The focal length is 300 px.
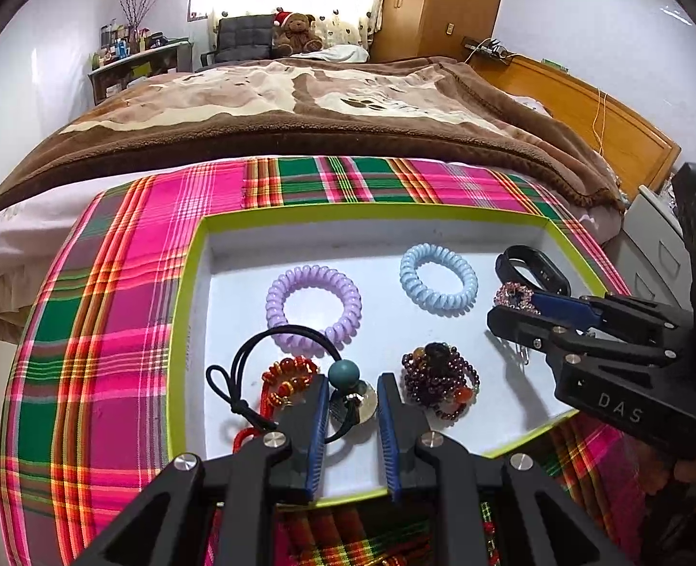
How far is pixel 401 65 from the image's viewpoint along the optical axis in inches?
54.82

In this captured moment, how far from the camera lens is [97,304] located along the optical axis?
0.140 metres

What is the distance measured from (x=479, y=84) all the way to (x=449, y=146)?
1058 mm

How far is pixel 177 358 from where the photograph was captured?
10.2 cm

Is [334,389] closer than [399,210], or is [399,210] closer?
[334,389]

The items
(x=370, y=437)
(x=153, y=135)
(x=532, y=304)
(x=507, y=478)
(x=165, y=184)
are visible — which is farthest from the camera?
(x=153, y=135)

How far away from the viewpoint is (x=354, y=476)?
0.103m

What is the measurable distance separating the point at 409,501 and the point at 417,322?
11.0 centimetres

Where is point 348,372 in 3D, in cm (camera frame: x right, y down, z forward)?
(0.0, 3.6, 11.6)

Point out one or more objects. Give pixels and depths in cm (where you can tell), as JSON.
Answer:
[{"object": "cloth", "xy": [115, 312], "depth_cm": 14.0}, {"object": "black band", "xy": [532, 269]}, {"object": "red bracelet", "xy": [284, 385]}]

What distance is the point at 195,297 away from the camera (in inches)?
5.28

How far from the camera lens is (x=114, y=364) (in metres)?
0.119

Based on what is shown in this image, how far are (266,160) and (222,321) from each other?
0.618ft

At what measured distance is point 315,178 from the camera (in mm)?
255

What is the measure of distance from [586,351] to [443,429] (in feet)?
0.248

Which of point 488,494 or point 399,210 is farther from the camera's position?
point 399,210

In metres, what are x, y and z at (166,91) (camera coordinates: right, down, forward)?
(-0.602, -0.656, 0.699)

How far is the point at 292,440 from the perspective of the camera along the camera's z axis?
0.243 ft
